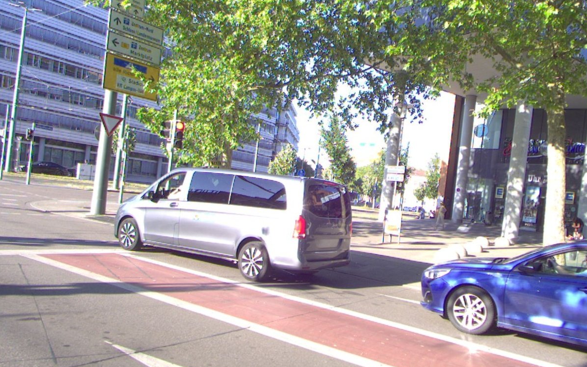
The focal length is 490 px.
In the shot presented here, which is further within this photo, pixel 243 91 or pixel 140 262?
pixel 243 91

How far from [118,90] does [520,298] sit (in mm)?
15092

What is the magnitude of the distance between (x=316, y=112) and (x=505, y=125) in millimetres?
25219

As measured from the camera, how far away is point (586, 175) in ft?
91.9

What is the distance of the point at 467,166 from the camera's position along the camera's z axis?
36087 mm

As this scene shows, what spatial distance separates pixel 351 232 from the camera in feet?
30.3

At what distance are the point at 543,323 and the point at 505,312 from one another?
1.54 ft

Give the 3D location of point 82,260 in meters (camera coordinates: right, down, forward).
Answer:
(-3.62, 1.29, 8.67)

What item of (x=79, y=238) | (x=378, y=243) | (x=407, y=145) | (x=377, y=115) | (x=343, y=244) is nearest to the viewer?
(x=343, y=244)

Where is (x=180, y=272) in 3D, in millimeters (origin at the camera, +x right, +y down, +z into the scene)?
(-1950, 1498, 8608)

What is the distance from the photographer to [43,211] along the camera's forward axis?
17.8m

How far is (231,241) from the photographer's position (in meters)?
8.78

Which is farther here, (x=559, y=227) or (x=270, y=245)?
(x=559, y=227)

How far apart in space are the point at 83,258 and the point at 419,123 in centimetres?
1835

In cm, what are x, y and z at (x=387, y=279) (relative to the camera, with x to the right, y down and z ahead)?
(200, 195, 1015)

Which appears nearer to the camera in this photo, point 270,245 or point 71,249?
point 270,245

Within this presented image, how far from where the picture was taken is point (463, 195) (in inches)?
1420

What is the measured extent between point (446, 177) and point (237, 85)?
2580 centimetres

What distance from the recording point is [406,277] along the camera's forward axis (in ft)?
34.0

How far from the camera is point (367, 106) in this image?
23.4 meters

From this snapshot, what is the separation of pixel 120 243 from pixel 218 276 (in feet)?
10.4

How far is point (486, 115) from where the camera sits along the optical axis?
13.1m

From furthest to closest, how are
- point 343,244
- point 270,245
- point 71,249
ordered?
point 71,249 > point 343,244 > point 270,245
